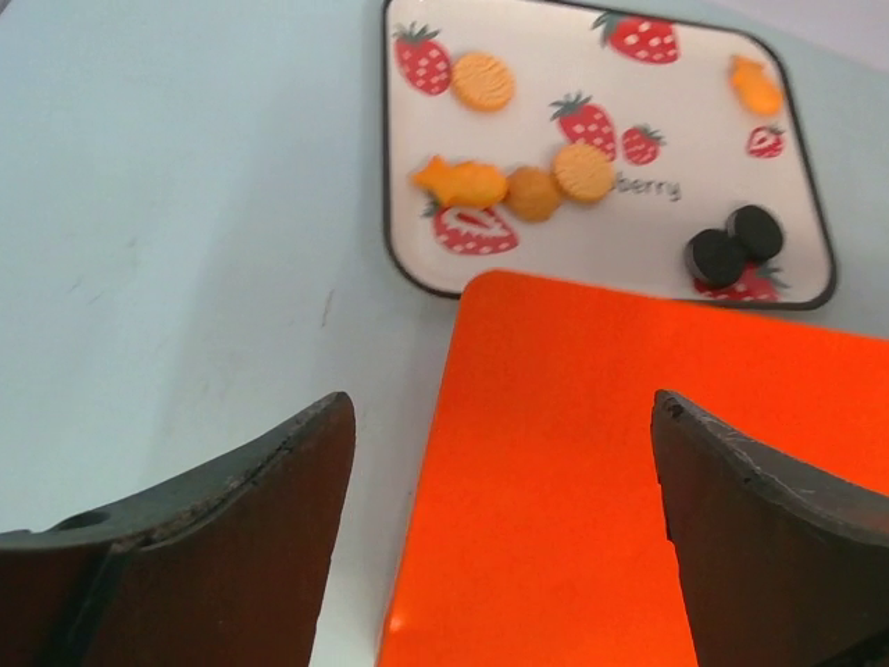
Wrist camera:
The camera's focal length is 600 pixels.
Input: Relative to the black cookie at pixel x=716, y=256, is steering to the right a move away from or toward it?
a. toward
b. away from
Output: a
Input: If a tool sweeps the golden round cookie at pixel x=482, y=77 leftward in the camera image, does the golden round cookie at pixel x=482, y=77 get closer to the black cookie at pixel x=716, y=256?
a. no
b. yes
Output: a
